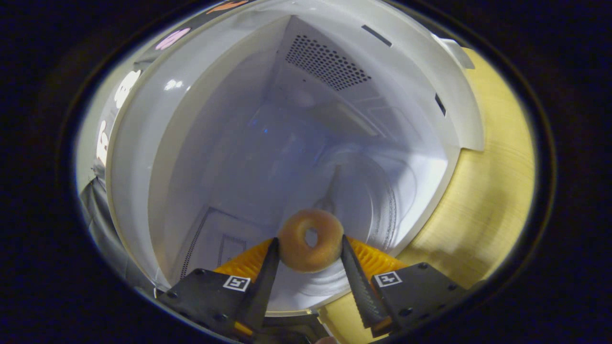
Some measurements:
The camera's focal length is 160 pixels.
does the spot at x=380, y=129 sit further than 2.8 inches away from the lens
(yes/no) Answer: Yes.
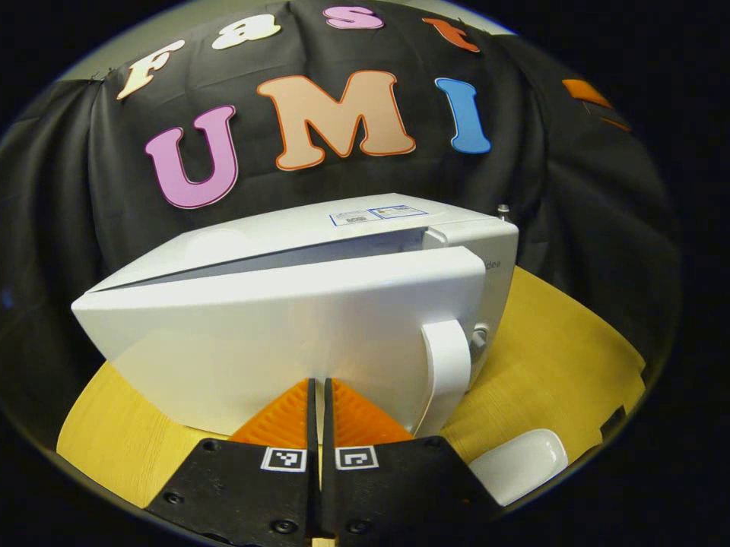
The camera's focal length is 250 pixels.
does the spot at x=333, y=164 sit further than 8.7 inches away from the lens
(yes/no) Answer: Yes.
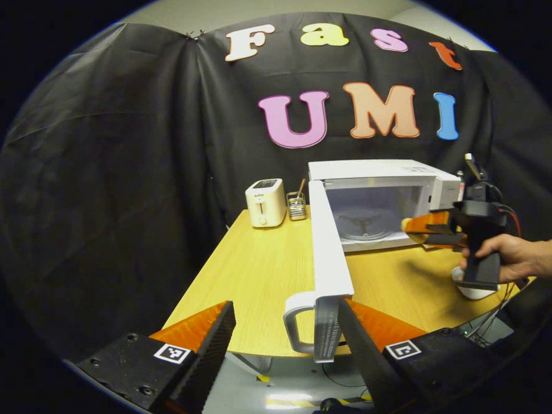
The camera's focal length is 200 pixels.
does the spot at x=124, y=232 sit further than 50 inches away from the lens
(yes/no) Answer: No.
